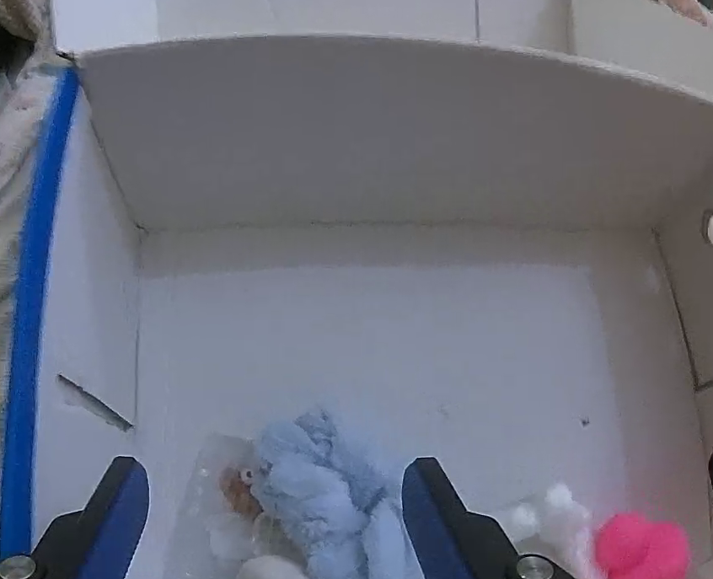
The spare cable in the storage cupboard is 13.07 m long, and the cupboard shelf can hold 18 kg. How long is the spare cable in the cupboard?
The spare cable is 13.07 m long.
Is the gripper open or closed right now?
The gripper is open, with its two fingers spread apart.
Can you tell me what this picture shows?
A gripper with two dark fingers reaches into a white box holding a fluffy light blue item, a clear plastic bag, something white and fuzzy, and a bright pink object.
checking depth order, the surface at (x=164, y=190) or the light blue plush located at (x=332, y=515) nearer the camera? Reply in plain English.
Between the surface at (x=164, y=190) and the light blue plush located at (x=332, y=515), the one that comes first in depth is the light blue plush located at (x=332, y=515).
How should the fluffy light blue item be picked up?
Gently pinch its soft middle
